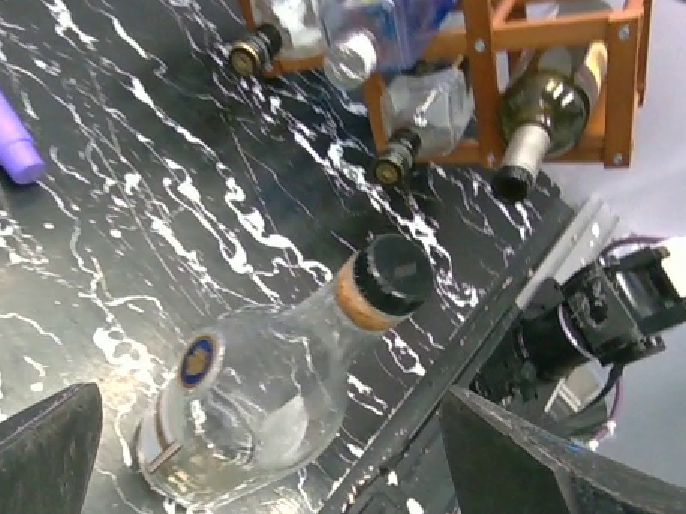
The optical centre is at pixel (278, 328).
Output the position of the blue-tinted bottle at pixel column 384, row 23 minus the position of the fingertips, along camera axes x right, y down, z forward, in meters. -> (0.079, -0.239, 0.272)
